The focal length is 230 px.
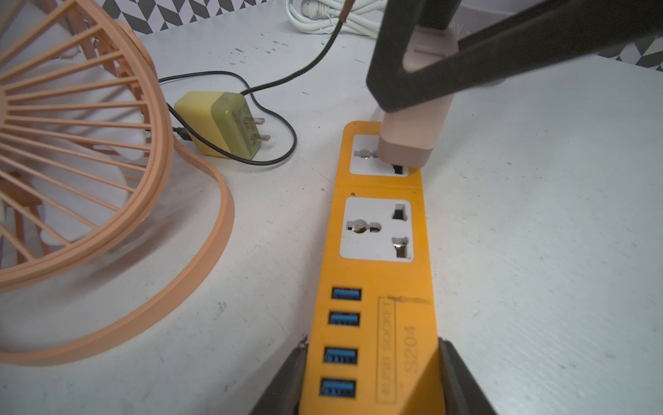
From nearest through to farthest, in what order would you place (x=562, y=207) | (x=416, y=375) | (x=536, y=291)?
1. (x=416, y=375)
2. (x=536, y=291)
3. (x=562, y=207)

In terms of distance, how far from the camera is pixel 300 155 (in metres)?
0.203

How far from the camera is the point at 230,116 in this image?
17.6cm

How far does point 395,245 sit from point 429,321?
34 millimetres

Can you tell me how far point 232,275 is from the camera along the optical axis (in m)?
0.142

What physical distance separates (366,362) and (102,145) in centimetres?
17.5

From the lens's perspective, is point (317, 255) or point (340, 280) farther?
point (317, 255)

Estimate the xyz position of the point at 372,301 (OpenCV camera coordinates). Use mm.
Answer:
(15, 35, 99)

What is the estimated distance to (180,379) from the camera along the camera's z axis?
0.372 feet

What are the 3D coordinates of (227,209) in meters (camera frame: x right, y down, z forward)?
(-0.074, -0.001, 0.156)

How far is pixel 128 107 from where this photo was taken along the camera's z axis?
129 mm

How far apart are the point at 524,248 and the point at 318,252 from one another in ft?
0.430

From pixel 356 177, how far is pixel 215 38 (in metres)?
0.409

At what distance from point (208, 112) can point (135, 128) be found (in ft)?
0.179

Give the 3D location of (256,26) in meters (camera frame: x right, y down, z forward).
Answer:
(-0.145, -0.309, 0.413)

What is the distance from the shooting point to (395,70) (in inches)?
3.18

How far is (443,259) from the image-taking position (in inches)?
5.65

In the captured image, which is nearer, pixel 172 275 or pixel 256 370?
pixel 256 370

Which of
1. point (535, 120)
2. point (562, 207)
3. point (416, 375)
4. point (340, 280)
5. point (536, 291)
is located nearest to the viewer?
point (416, 375)

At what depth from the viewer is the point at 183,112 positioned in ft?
0.591

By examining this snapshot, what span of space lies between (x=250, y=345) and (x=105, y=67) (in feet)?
0.520

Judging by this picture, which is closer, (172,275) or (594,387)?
(594,387)

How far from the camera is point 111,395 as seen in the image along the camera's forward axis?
111mm
